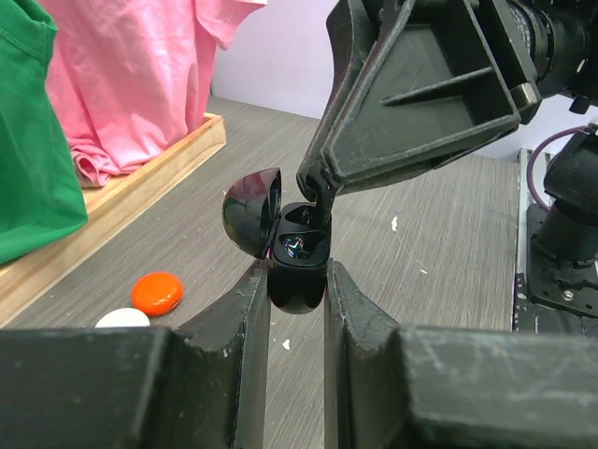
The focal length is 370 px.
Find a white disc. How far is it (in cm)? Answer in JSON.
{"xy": [127, 317], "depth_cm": 34.0}
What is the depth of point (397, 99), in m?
0.14
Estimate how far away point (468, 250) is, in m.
0.45
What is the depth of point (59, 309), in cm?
36.6
